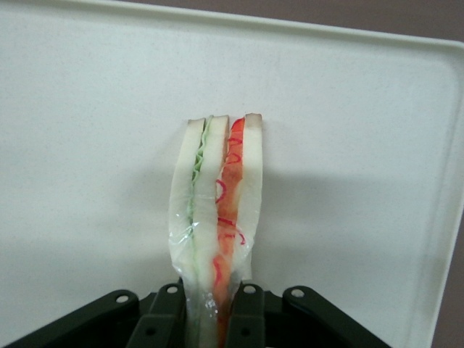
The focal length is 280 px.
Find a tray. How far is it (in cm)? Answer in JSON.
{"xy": [87, 131], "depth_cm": 18.1}
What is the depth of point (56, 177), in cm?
18.5
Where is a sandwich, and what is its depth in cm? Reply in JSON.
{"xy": [215, 209], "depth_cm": 13.3}
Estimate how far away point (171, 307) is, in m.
0.109
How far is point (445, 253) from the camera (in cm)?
21.0
